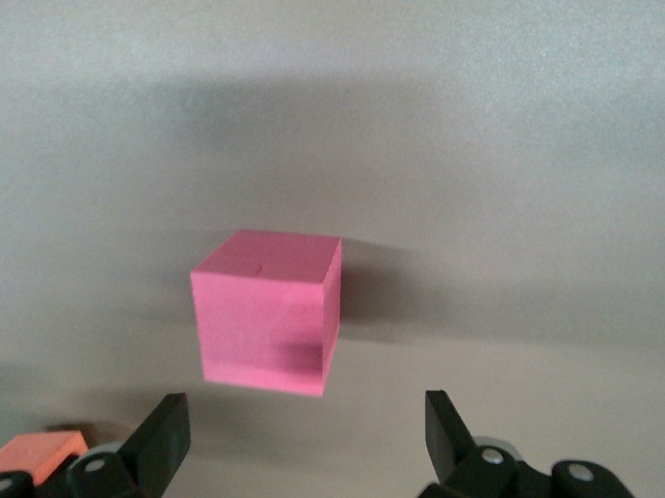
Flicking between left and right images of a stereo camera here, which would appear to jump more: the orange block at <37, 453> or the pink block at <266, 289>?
the pink block
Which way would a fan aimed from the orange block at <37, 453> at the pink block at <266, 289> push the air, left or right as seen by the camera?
right
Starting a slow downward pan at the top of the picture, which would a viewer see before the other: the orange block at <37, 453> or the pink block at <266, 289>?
the pink block
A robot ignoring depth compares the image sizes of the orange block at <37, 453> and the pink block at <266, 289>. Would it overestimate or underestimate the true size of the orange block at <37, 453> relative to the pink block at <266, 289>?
underestimate
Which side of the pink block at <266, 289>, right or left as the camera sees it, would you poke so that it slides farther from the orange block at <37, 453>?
left
